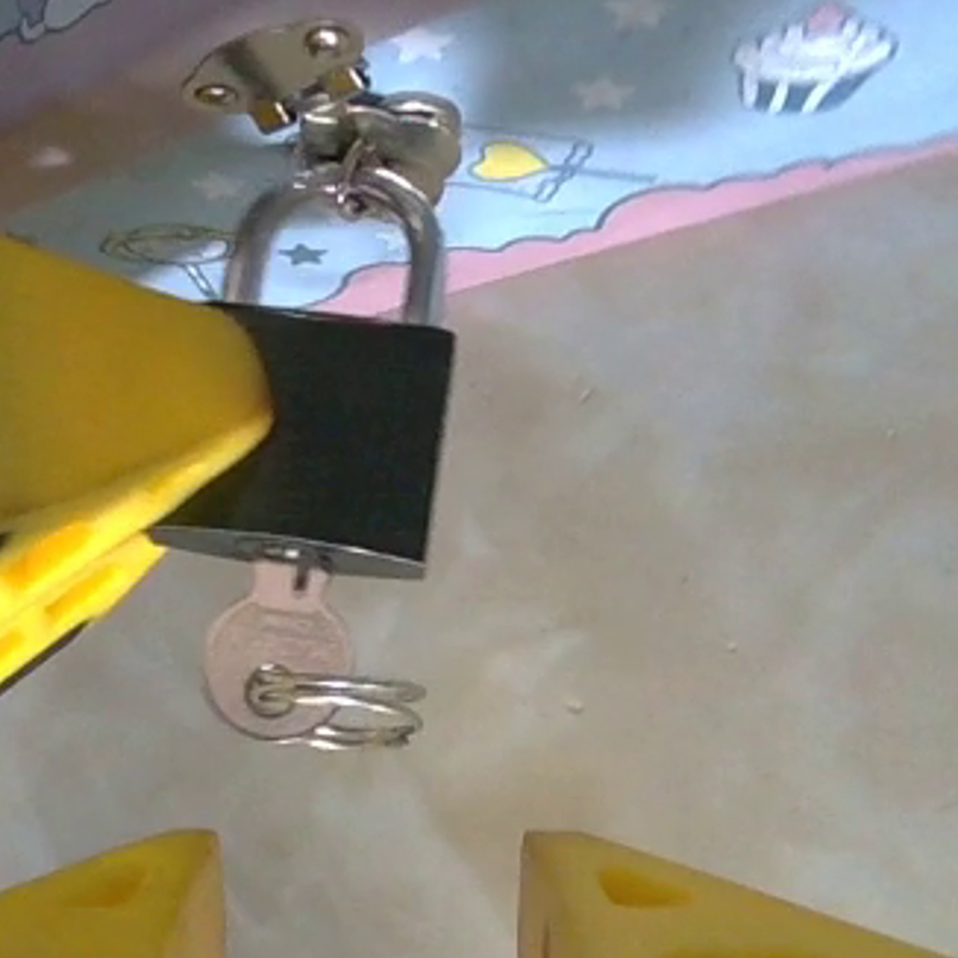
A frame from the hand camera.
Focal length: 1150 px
Input: Which horizontal direction should the pastel-blue cartoon tin located at (x=806, y=1) be moved so that it is in the centre of the image, not off to one side?
(a) right (b) left
Output: b
Input: As seen in the picture, which way should the gripper move horizontally to close the gap between itself and the key located at (x=274, y=645)?
(a) right (b) left
Output: b
Input: In camera-relative terms, what left/right, up/down and forward/back movement carries the dark padlock located at (x=359, y=436) to the position of the key located at (x=274, y=645)?
(a) 0 in left / 1 in up / 0 in forward (b) 0 in left / 1 in down / 0 in forward
Output: b
Input: Image question: is the pastel-blue cartoon tin located at (x=806, y=1) up or down from the dark padlock located at (x=359, y=436)?
(a) up (b) down
Output: a
